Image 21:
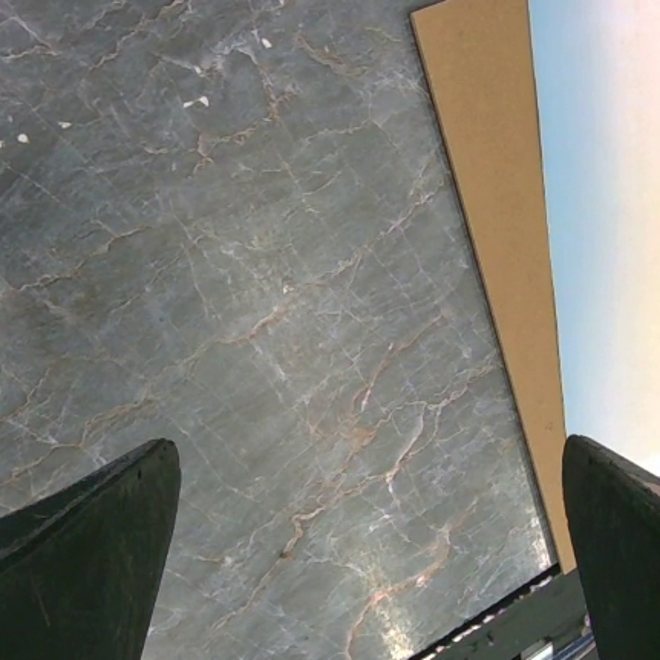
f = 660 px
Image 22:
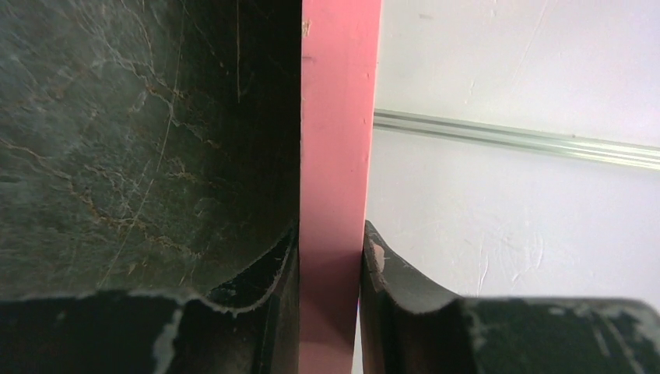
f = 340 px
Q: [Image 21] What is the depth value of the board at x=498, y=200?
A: around 29.6 cm
